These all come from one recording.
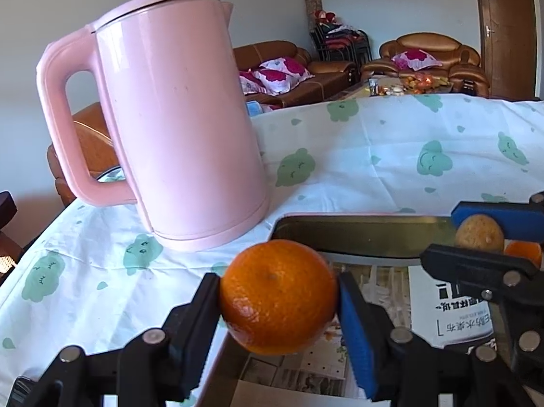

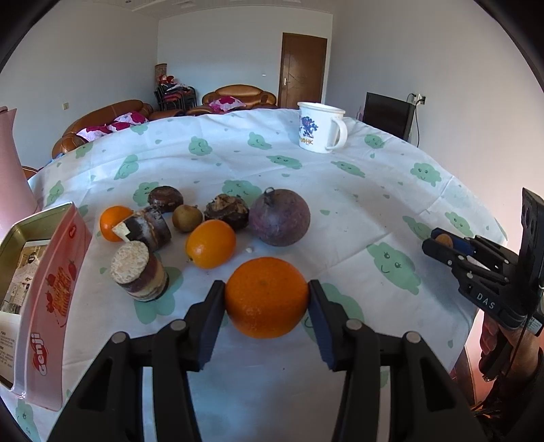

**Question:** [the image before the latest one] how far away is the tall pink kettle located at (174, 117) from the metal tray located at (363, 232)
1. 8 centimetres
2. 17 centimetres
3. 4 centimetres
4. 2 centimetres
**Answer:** 2. 17 centimetres

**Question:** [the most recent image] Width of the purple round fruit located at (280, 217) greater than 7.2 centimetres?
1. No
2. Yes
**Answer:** 1. No

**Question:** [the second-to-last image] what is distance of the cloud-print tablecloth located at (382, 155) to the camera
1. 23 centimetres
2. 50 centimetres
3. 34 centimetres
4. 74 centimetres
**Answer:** 3. 34 centimetres

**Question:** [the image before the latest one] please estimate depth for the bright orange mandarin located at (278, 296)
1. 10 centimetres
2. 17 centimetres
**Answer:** 1. 10 centimetres

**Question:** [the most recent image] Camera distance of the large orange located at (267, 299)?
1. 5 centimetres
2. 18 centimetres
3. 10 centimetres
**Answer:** 3. 10 centimetres

